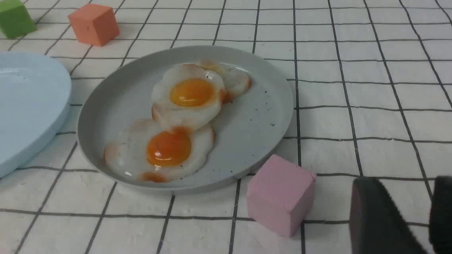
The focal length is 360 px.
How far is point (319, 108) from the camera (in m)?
0.339
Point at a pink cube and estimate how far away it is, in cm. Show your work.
Location: (281, 185)
Endpoints: (263, 225), (296, 165)
Size in the image = √((296 - 263)² + (225 - 165)²) = 68 px
Physical size ≈ 4.7 cm
Distance = focal length · physical size / size in the image = 360 · 4.7 / 68 = 24.9 cm
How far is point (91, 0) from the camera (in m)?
0.527
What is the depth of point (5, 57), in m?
0.387
